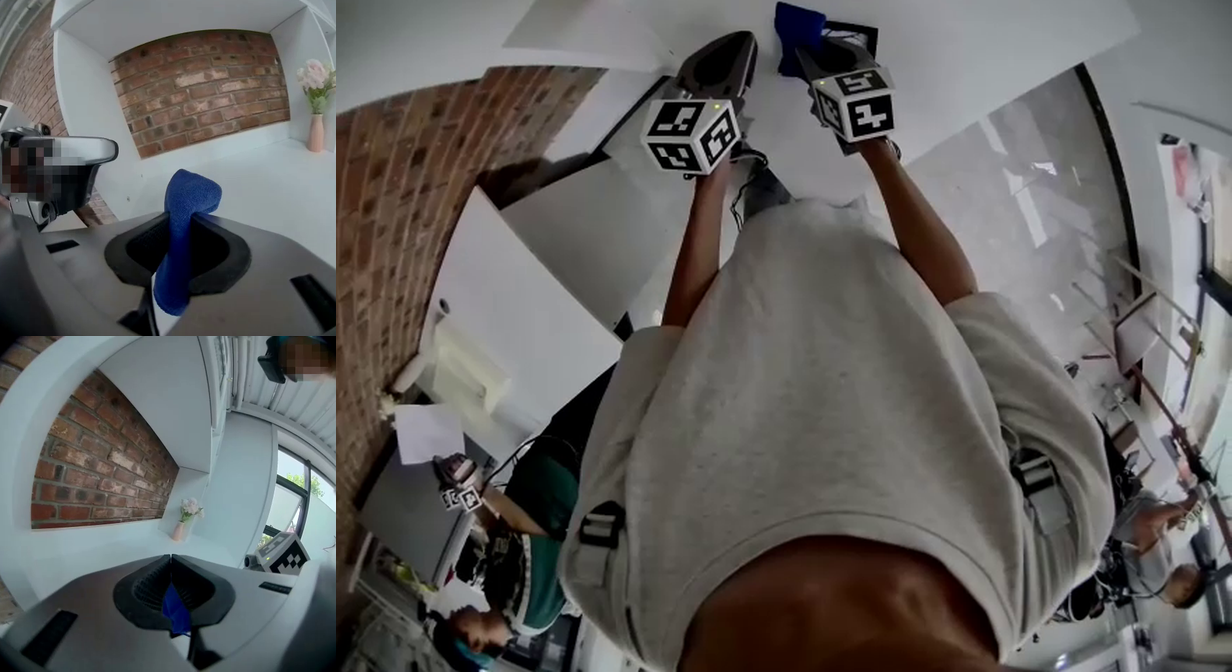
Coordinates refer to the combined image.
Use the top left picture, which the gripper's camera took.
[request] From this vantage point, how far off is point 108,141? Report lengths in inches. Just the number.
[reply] 4.4
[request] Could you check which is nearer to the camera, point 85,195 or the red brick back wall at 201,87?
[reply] point 85,195
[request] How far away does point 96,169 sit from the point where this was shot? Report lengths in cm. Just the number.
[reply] 14.3
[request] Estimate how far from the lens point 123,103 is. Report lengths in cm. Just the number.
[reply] 41.7
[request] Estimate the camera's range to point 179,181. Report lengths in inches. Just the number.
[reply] 4.7
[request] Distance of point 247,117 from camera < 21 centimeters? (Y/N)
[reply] N
